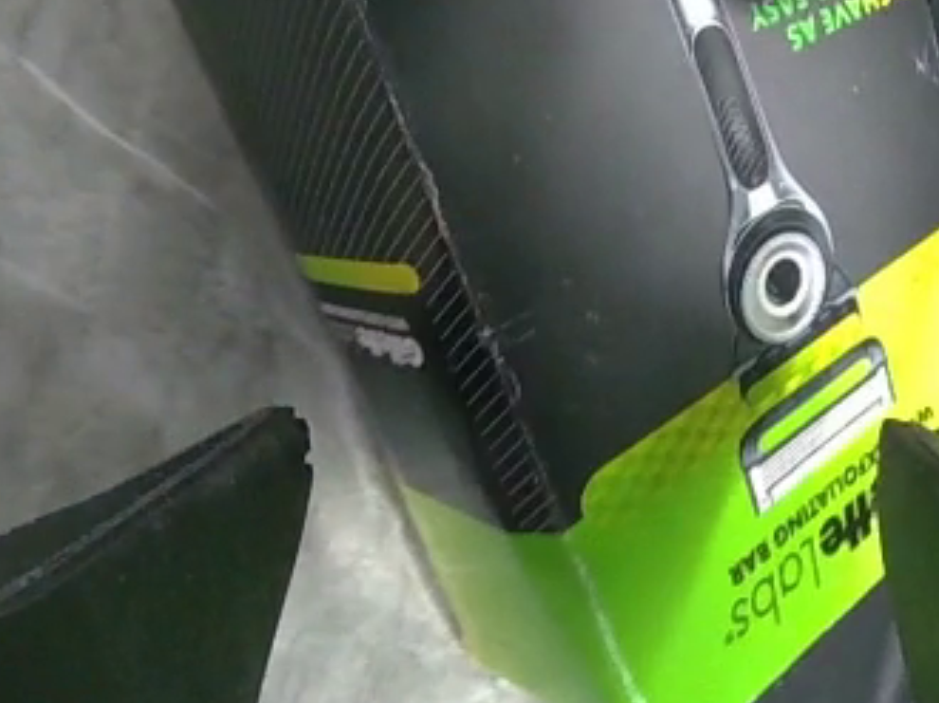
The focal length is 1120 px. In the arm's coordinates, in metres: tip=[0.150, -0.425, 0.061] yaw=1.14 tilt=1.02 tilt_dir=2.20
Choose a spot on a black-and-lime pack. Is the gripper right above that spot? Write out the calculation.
Black-and-lime pack: pixel (627, 214)
Going straight down, the gripper lands at: (589, 441)
Offset right in the image ≈ 0.003 m
Offset up in the image ≈ 0.030 m
Image right, in the arm's axes = (cos(yaw), sin(yaw)) = (cos(1.14), sin(1.14)) = (0.418, 0.909)
Image up, in the arm's axes = (-sin(yaw), cos(yaw)) = (-0.909, 0.418)
Move = offset right × image right + offset up × image up = 0.003 × (0.418, 0.909) + 0.030 × (-0.909, 0.418) = (-0.026, 0.015) m
New position = tip + move = (0.150, -0.425) + (-0.026, 0.015) = (0.124, -0.410) m
Distance to move = √((-0.026)² + 0.015²) = 0.030 m
Lined up (within 0.02 m)? 0.030 ≥ 0.02, so no
